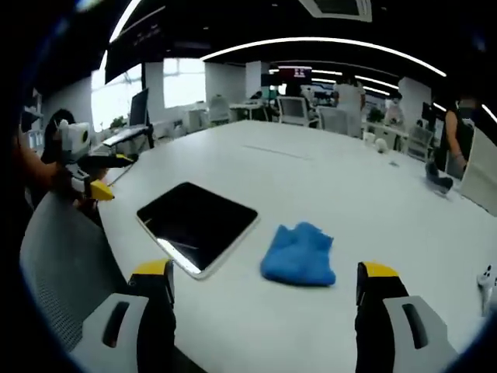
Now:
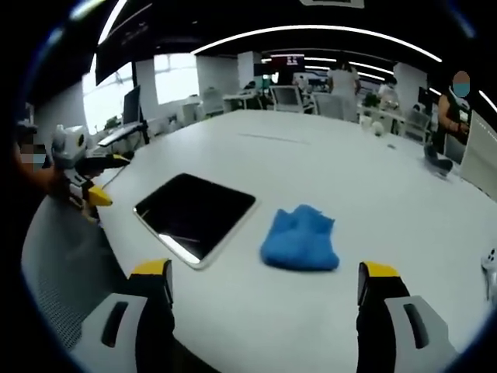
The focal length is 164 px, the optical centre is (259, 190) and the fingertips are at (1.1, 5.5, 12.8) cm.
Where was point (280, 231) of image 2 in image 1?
[281, 247]
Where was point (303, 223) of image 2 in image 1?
[303, 240]
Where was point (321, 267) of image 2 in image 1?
[319, 283]
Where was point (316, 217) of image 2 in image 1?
[316, 234]
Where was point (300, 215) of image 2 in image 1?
[300, 232]
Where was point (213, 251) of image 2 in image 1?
[214, 262]
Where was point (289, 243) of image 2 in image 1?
[288, 259]
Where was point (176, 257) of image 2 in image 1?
[177, 266]
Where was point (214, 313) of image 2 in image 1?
[214, 322]
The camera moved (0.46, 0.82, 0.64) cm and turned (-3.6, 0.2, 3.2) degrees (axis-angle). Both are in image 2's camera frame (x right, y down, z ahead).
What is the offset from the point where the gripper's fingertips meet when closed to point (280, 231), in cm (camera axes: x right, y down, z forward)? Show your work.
Same point in image 1: (281, 247)
Lens distortion: small
Corrected for the turn = (281, 247) rotated by (3.6, -0.2, -3.2) degrees = (283, 234)
Disparity in x = 283 - 280 = 3 px, too small to triangulate
Depth by eye ≈ 21.9 cm
Right of the camera ≈ 3.0 cm
Down from the camera ≈ 5.7 cm
Offset = (right, down, depth) - fingertips = (3.0, 5.7, 21.9) - (1.1, 5.5, 12.8) = (1.9, 0.2, 9.1) cm
Between the fingers? no
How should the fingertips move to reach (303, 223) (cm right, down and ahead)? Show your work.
Same point in image 1: (303, 240)
Lens distortion: small
Corrected for the turn = (303, 240) rotated by (3.6, -0.2, -3.2) degrees = (304, 226)
Disparity in y = 226 - 223 = 3 px, too small to triangulate
Depth by eye ≈ 21.6 cm
Right of the camera ≈ 6.1 cm
Down from the camera ≈ 4.6 cm
Offset = (right, down, depth) - fingertips = (6.1, 4.6, 21.6) - (1.1, 5.5, 12.8) = (5.0, -0.9, 8.8) cm
Between the fingers? no
